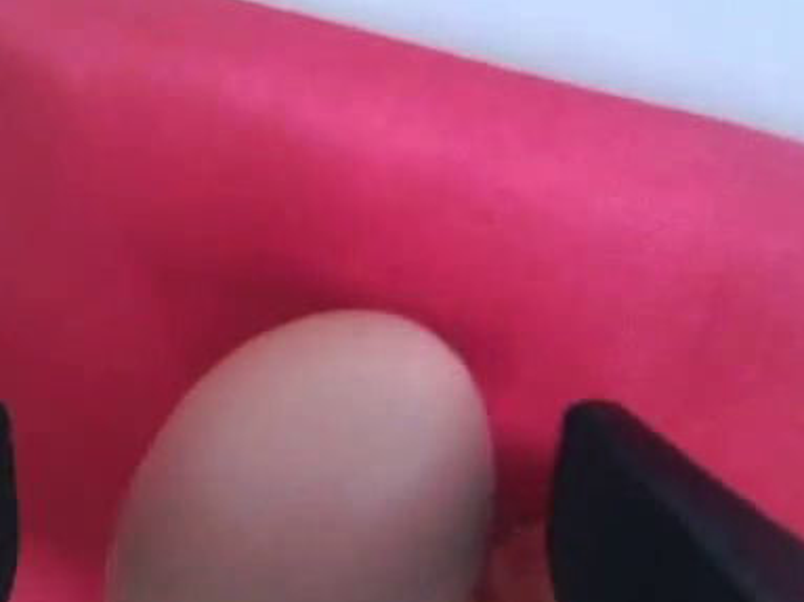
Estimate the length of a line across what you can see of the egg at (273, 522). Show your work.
Actual size ~ 4.1 cm
Endpoints: (118, 522), (490, 522)
Size in the image = 490 - 118 = 372 px
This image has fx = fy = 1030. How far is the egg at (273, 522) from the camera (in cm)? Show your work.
Depth = focal length * actual size / size in the image = 1030 * 4.1 / 372 = 11.4 cm
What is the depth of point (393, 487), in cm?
10.7
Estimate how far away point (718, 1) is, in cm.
13.3
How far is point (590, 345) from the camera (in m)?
0.129
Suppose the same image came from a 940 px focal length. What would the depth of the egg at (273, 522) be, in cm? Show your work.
Depth = focal length * actual size / size in the image = 940 * 4.1 / 372 = 10.4 cm
